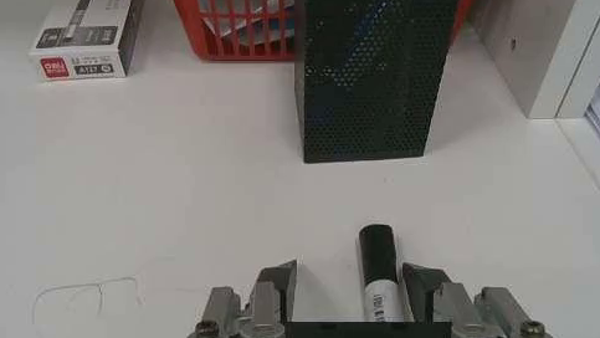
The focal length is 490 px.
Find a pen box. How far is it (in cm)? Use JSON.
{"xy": [90, 29], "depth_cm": 33.6}
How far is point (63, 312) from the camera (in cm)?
21.4
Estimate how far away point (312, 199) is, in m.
0.265
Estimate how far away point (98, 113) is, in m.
0.308
